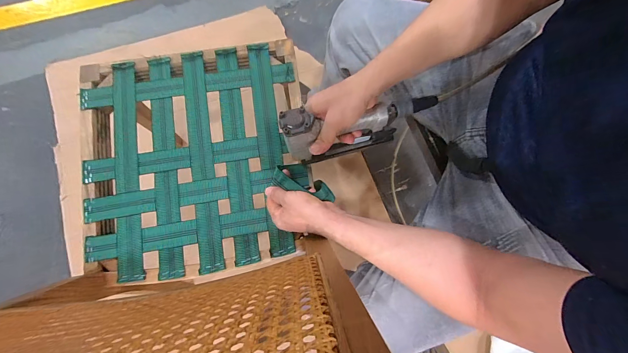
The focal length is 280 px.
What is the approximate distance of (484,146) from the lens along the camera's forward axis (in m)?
0.419

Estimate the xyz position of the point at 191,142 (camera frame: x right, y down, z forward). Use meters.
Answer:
(-0.242, -0.067, 0.558)

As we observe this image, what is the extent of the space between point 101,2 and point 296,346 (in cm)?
151.6

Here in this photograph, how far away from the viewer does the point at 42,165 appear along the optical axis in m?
1.009

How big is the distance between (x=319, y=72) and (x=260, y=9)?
0.351 m

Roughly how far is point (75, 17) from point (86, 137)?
3.059 ft

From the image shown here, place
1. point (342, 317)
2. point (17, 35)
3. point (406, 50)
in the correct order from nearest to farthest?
point (342, 317)
point (406, 50)
point (17, 35)

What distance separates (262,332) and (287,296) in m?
0.051

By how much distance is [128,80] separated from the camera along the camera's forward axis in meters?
0.575

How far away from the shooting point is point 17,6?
1093 millimetres

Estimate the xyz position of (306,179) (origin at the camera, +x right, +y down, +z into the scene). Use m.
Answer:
(-0.015, 0.006, 0.551)

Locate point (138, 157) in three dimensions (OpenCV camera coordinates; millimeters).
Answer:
(-340, -37, 547)

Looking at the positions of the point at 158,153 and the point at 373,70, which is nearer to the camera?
the point at 373,70

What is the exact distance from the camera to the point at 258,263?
0.511 meters

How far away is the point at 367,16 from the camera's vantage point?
0.522m

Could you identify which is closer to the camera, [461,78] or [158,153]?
[461,78]

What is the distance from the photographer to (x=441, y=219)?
443mm

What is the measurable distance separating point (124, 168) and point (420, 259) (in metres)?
0.545

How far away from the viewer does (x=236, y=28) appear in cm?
112.8

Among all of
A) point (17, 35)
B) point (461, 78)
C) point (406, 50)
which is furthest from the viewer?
point (17, 35)

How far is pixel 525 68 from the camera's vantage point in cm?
33.9

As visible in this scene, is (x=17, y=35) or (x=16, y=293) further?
(x=17, y=35)

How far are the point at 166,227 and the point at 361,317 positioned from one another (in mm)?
463
